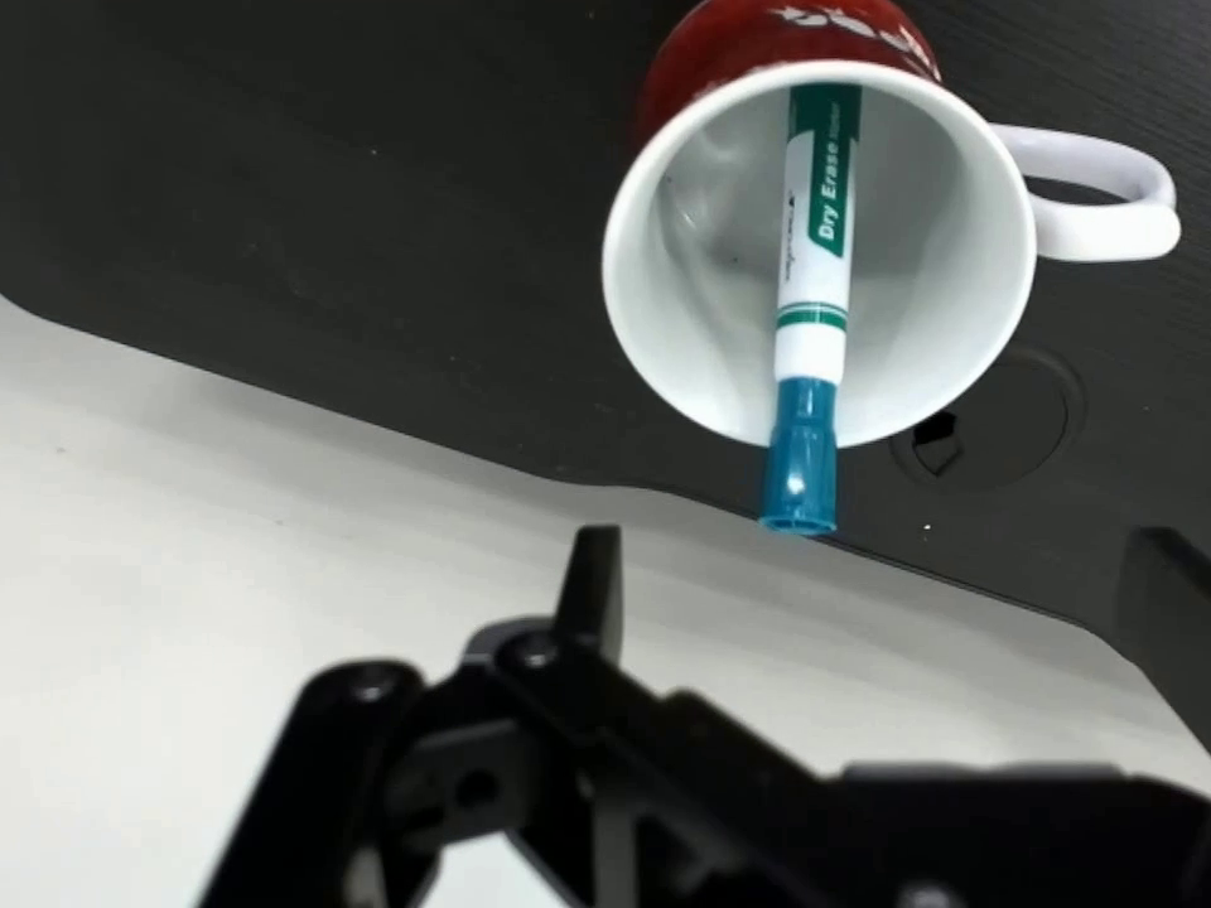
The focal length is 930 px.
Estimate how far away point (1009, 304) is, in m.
0.21
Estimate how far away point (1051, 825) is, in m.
0.09
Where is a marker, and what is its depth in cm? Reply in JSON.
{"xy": [823, 105], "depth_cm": 23.3}
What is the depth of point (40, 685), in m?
0.45
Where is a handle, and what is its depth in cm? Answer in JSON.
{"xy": [1125, 231], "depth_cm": 20.6}
